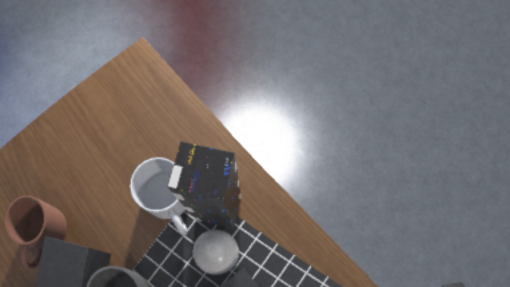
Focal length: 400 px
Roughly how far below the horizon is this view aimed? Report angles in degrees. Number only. 69
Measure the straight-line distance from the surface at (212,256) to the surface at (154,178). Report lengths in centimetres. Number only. 18.0
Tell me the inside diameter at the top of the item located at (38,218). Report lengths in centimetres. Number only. 7.2
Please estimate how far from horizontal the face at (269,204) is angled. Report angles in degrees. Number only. 0
